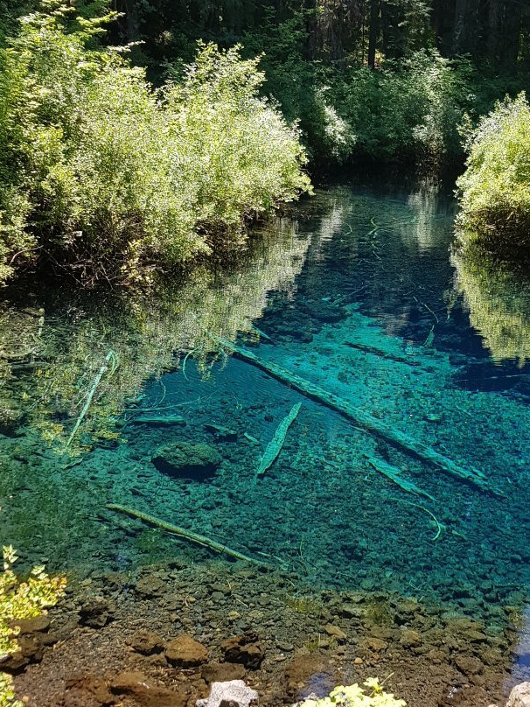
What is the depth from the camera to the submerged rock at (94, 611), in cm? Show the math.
Edges: (78, 613), (113, 613)
Physical size parallel to the image plane ~ 24.8 cm
Size in the image = 113 - 78 = 35 px
Focal length ~ 680 px
Distance = focal length * physical size / size in the image = 680 * 24.8 / 35 = 481.8 cm
